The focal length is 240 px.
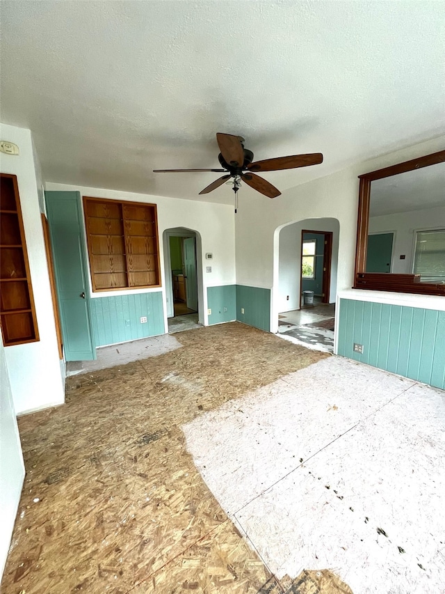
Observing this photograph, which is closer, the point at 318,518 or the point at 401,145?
the point at 318,518

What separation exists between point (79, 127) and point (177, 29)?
4.66 ft

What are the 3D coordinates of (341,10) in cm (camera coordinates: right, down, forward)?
(61, -148, 122)

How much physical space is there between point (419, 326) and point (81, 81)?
387 centimetres

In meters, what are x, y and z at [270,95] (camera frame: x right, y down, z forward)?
(0.37, -1.55, 1.81)

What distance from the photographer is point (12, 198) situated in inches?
86.7

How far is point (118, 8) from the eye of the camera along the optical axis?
1.18 meters

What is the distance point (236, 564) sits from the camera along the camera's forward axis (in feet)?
3.74

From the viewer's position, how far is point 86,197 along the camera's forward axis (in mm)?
3926

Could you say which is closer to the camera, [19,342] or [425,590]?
[425,590]

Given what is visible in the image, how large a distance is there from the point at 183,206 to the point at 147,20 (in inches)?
141

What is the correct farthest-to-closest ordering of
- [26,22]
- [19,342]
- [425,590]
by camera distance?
1. [19,342]
2. [26,22]
3. [425,590]

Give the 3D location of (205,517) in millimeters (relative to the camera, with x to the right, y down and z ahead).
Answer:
(-98, 1267, 1357)

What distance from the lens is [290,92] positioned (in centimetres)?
179

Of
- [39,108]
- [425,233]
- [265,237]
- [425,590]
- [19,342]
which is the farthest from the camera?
[265,237]

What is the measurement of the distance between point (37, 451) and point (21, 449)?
19 cm

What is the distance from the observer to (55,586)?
107cm

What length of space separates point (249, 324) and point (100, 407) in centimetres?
350

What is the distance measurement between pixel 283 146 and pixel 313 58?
3.73 feet

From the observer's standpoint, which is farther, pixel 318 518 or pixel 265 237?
pixel 265 237

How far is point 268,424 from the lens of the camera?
6.91 feet

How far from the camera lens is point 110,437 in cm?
201

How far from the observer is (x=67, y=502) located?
1462 mm
